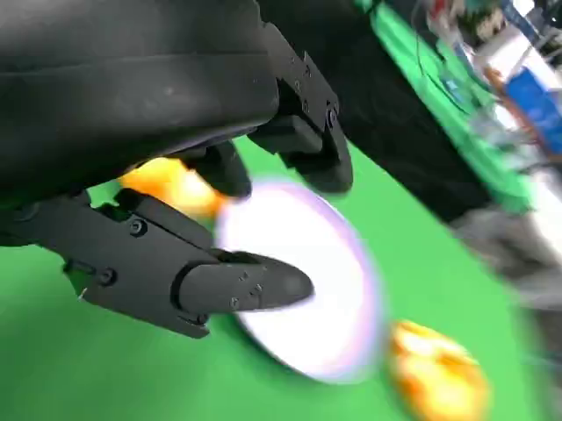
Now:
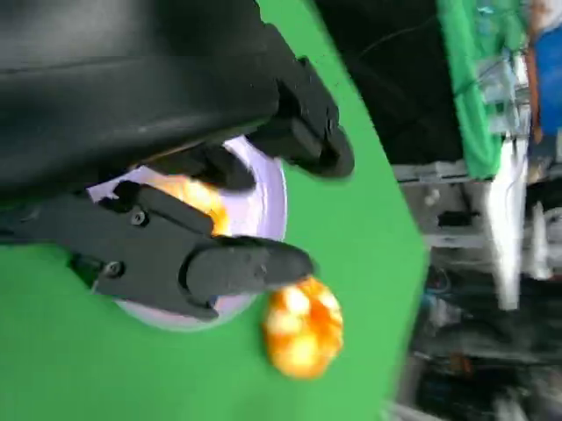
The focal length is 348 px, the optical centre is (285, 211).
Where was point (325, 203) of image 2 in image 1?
[397, 254]
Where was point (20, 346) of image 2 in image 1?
[210, 392]
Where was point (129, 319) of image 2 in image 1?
[280, 366]
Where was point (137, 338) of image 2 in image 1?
[290, 384]
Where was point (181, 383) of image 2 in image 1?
out of view
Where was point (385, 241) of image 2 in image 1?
[461, 282]
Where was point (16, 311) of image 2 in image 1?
[201, 361]
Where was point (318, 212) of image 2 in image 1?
[394, 262]
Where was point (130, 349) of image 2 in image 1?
[287, 394]
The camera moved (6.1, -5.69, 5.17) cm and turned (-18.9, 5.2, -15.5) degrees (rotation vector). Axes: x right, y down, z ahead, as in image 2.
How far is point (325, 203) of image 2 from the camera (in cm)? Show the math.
Match in image 1: (397, 254)
Lens distortion: small
Without the rotation = (397, 254) rotated by (18.9, -5.2, 15.5) degrees = (364, 164)
Shift in x = 364 - 325 = 39 px
Pixels from centre = 364 - 285 = 79 px
Depth = (focal length * move right - pixels from centre * move ahead) / shift = (348 * 6.1 - 79 * 5.17) / 39 = (2122.8 - 408.43) / 39 = 1714.37 / 39 = 44.0 cm
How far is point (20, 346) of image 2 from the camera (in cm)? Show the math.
Match in image 1: (210, 392)
Lens distortion: small
Without the rotation = (210, 392) rotated by (18.9, -5.2, 15.5) degrees = (157, 240)
Shift in x = 157 - 20 = 137 px
Pixels from centre = 157 - 285 = -128 px
Depth = (focal length * move right - pixels from centre * move ahead) / shift = (348 * 6.1 - (-128) * 5.17) / 137 = (2122.8 - (-661.76)) / 137 = 2784.56 / 137 = 20.3 cm
